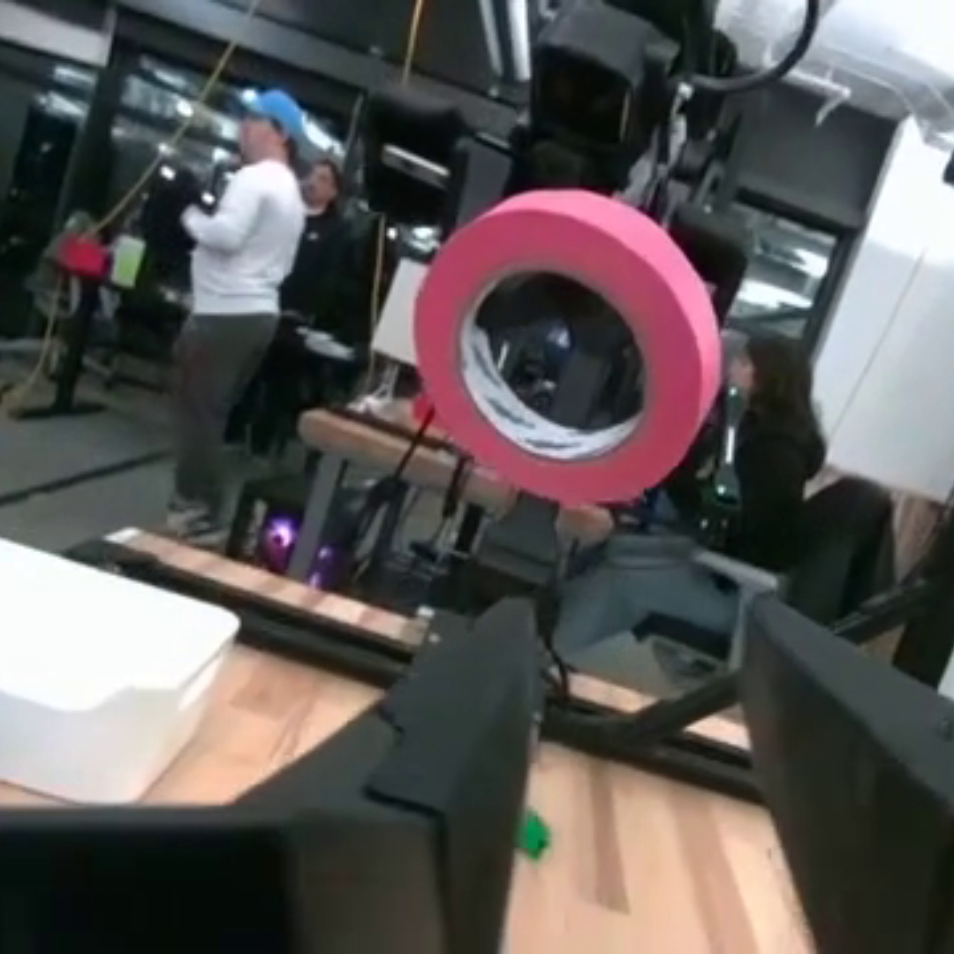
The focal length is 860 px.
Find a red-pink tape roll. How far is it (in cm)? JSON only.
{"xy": [568, 234], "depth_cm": 29.2}
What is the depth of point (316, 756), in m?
0.066
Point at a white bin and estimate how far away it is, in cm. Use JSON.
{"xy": [38, 666], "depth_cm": 57.7}
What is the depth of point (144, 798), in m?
0.498
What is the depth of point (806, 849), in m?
0.085
